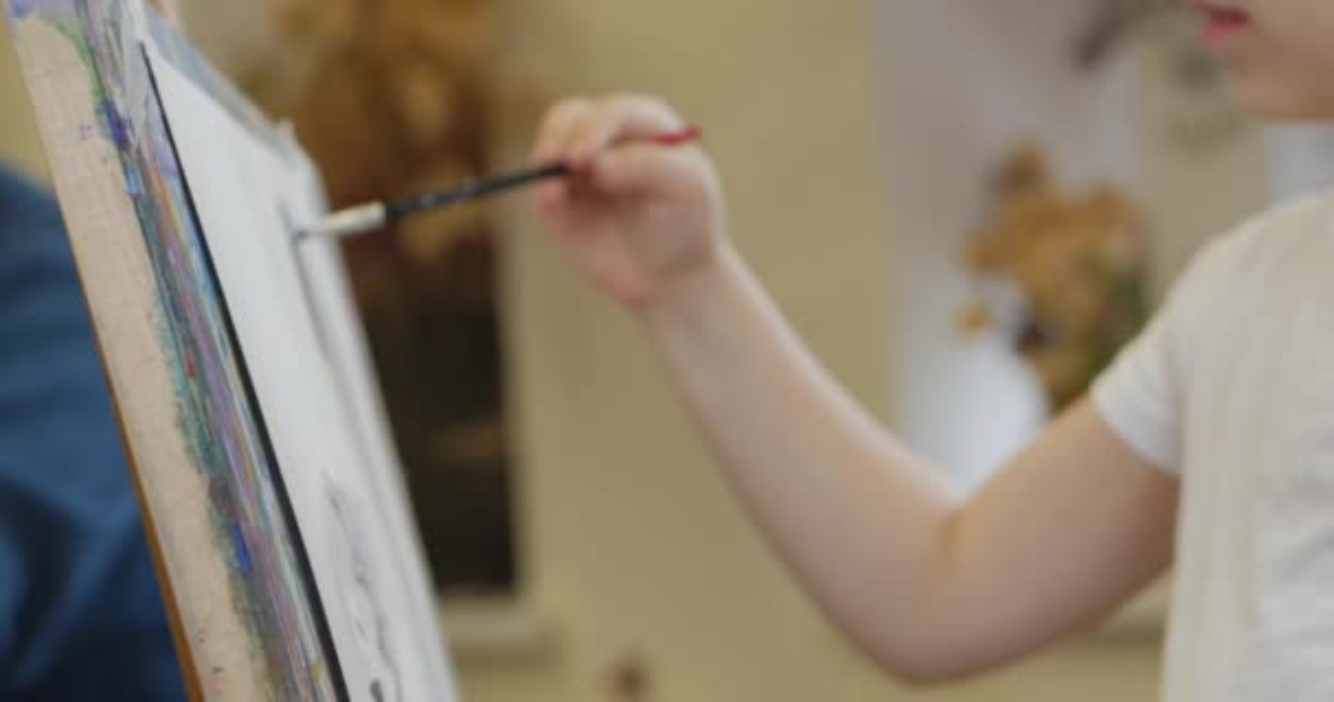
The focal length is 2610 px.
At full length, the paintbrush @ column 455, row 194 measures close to 17 cm.
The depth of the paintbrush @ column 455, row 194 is 109 cm.
